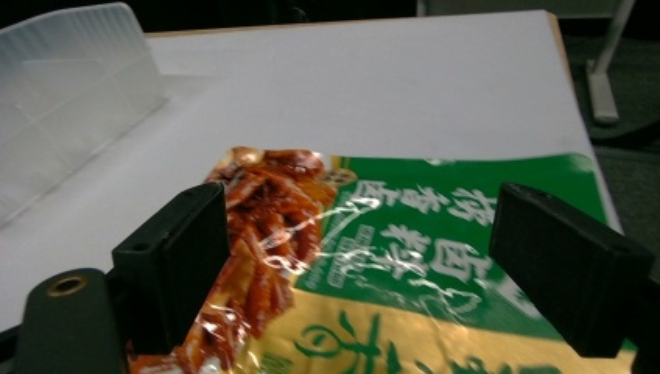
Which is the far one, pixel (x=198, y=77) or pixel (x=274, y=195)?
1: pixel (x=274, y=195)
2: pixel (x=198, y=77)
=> 2
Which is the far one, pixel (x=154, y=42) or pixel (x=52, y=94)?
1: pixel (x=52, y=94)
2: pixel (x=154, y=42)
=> 2
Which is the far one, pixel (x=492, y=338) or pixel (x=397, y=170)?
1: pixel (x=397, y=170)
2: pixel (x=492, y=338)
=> 1
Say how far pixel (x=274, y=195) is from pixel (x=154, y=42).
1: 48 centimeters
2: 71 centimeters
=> 1
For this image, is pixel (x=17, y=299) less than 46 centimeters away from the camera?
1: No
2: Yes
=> 2
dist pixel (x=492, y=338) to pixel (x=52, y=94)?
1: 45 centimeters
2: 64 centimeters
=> 1
